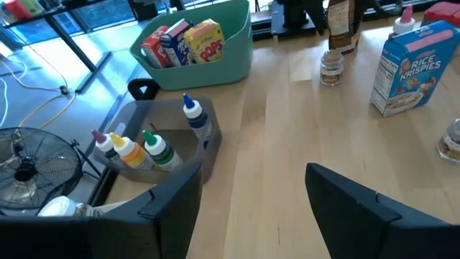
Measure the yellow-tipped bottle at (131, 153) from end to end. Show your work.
Physical size ≈ 8.7 cm
Endpoints: (111, 133), (147, 169)
Size in pixels = √((147 − 111)² + (169 − 133)²) = 51 px
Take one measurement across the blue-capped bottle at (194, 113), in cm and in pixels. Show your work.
Physical size ≈ 8.2 cm
Endpoints: (183, 96), (210, 138)
Size in pixels = √((210 − 183)² + (138 − 96)²) = 50 px
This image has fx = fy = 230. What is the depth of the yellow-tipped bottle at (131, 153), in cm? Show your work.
Depth = focal length × physical size / size in pixels = 230 × 8.7 / 51 = 39.2 cm
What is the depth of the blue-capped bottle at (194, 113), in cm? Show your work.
Depth = focal length × physical size / size in pixels = 230 × 8.2 / 50 = 37.7 cm
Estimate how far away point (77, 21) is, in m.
3.539
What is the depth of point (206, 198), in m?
0.376
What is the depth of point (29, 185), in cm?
140.7
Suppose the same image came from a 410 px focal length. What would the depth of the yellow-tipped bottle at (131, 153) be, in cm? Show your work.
Depth = focal length × physical size / size in pixels = 410 × 8.7 / 51 = 69.9 cm
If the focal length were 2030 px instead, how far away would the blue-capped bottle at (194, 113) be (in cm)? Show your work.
Depth = focal length × physical size / size in pixels = 2030 × 8.2 / 50 = 332.9 cm
